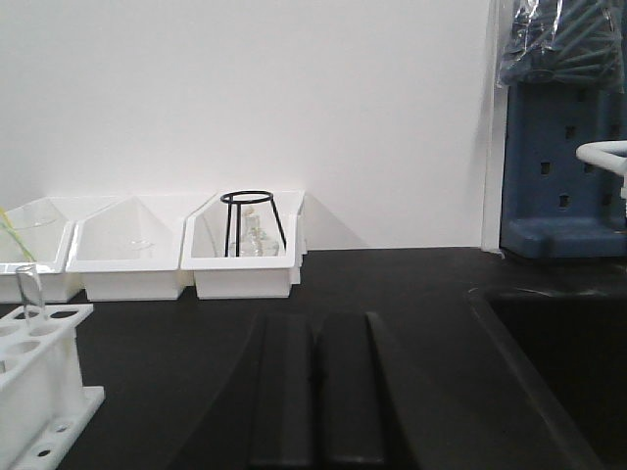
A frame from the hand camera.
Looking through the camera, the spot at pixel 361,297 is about 67.5 centimetres away.
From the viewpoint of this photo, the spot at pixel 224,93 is 82.8 centimetres away.
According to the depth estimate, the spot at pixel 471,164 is 84.1 centimetres from the camera.
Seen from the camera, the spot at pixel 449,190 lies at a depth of 85.4 centimetres.
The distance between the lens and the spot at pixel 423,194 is 85.8 centimetres.
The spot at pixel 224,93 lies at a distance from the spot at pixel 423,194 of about 38.6 centimetres.
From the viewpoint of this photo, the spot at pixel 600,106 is 77.7 centimetres away.
